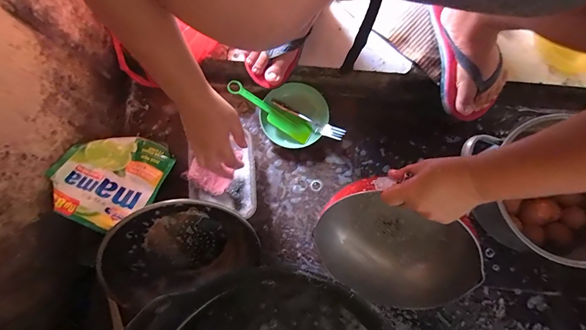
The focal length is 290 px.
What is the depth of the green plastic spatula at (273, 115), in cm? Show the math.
Edge pixels: (226, 86), (309, 137)
Physical span: about 19.7 cm
Apparent span = sqrt((309 - 226)^2 + (137 - 86)^2) = 97 px
Depth = focal length * physical span / apparent span = 290 * 19.7 / 97 = 58.9 cm
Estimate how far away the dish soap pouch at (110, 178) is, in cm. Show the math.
Edge pixels: (45, 172), (170, 172)
Physical span: about 21.4 cm
Apparent span = 170 - 45 = 125 px
Depth = focal length * physical span / apparent span = 290 * 21.4 / 125 = 49.6 cm
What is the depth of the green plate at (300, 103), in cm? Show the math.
Edge pixels: (258, 115), (329, 115)
Physical span: about 14.7 cm
Apparent span = 329 - 258 = 71 px
Depth = focal length * physical span / apparent span = 290 * 14.7 / 71 = 60.0 cm
